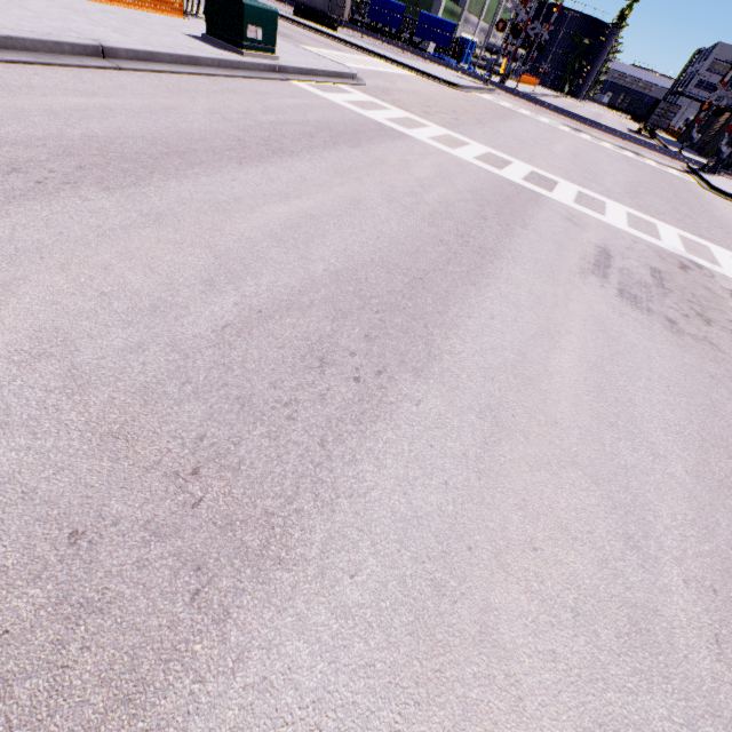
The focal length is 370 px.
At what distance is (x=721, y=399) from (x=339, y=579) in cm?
478

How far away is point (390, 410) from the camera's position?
8.91 feet

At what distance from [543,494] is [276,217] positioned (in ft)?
13.1

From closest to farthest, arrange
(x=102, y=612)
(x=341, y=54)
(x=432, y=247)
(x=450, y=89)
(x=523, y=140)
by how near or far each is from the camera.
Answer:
(x=102, y=612) < (x=432, y=247) < (x=523, y=140) < (x=341, y=54) < (x=450, y=89)

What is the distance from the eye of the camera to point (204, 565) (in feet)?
5.66

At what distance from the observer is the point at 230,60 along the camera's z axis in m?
9.10

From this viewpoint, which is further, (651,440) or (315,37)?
(315,37)

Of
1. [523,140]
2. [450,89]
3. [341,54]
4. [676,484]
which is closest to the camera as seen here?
[676,484]

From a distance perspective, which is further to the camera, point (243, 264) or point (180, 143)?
point (180, 143)

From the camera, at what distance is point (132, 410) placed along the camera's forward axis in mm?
2178

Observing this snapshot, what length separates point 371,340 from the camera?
323cm

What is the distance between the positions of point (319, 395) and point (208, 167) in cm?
405

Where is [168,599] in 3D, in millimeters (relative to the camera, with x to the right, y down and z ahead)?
(-863, 1023, 1602)

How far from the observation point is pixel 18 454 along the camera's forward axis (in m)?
1.85

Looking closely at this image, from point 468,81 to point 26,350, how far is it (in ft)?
109

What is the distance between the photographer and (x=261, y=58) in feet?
33.9

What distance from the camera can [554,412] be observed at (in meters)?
3.20

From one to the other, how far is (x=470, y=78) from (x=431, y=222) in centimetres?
3387

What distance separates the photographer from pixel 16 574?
1.53m

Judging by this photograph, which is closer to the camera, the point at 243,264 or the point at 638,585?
the point at 638,585

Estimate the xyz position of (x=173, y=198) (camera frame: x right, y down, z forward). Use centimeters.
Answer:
(-214, -186, 407)

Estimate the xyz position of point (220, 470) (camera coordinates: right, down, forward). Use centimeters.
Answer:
(-82, 59, 206)

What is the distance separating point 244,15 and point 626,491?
1293 cm
